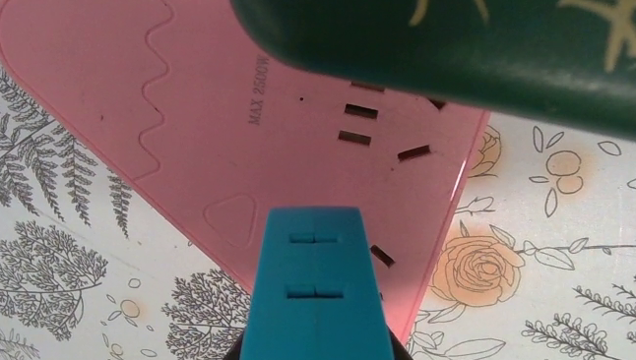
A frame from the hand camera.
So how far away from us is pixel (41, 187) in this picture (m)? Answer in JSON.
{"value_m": 0.169}

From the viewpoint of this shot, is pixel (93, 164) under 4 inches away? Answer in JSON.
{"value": false}

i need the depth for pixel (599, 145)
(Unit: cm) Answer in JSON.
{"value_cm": 11.9}

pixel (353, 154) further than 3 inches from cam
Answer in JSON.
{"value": true}

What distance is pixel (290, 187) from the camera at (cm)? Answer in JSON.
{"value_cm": 10.5}

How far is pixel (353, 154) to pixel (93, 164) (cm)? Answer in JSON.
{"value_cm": 11.1}

